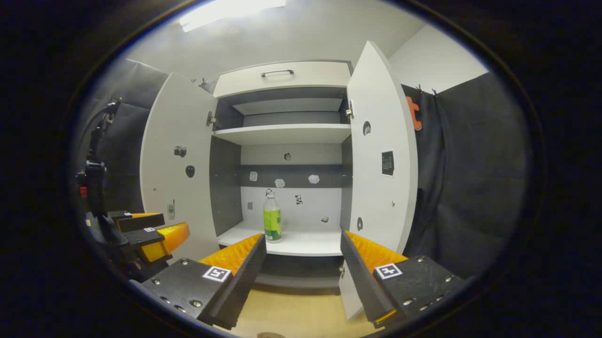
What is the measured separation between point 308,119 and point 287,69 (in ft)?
1.07

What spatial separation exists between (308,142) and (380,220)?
0.55 m

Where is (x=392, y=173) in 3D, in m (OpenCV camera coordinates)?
(0.141, 0.002, 0.204)

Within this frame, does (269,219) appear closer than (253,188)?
Yes

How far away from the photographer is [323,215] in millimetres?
730

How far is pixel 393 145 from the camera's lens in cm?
19.8

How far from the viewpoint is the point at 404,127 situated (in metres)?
0.16

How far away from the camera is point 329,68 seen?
41.5 cm

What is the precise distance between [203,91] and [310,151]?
1.828 feet

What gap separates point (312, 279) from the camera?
20.15 inches

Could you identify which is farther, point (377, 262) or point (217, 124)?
point (217, 124)

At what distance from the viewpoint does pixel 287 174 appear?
743 millimetres

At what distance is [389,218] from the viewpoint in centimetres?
20.2

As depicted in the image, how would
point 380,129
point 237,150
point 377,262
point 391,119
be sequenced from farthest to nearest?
point 237,150, point 380,129, point 391,119, point 377,262

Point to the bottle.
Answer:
(272, 218)

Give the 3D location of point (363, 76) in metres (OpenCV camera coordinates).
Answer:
(0.146, -0.257, 0.267)

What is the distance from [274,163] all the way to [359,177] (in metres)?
0.47

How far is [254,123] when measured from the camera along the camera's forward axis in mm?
723
